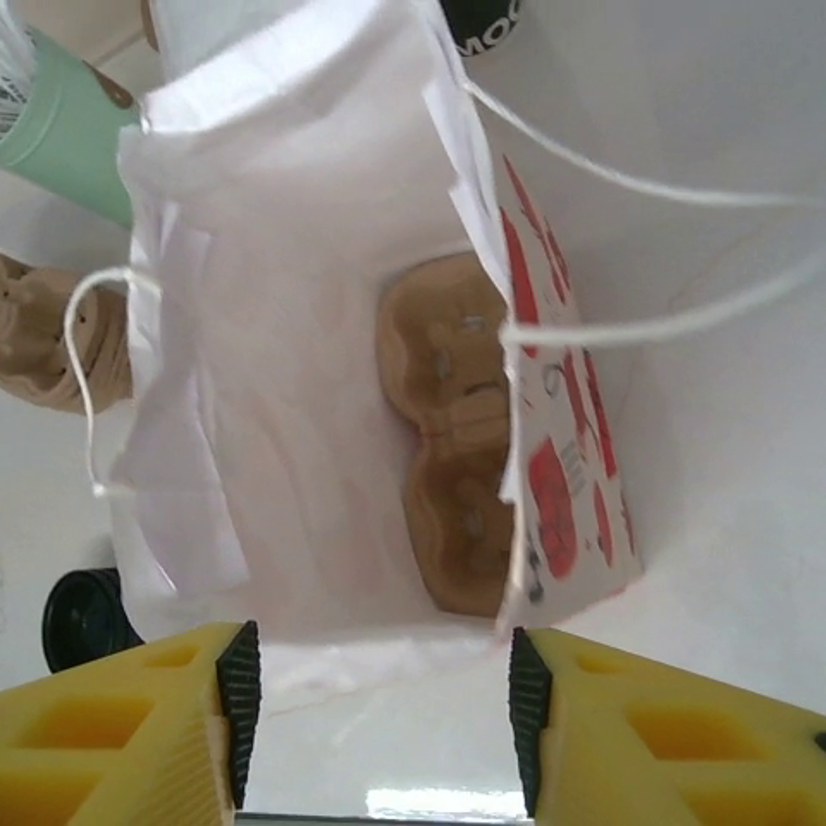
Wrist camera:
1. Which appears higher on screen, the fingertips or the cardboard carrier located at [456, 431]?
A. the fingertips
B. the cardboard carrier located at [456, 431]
B
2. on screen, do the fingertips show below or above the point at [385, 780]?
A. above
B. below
A
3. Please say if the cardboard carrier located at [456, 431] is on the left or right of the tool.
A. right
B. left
A
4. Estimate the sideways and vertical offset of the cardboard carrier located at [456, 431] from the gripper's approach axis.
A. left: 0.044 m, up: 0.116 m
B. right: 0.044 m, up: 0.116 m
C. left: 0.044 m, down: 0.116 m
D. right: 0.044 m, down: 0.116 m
D
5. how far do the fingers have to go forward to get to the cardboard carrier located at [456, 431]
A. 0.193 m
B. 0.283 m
B
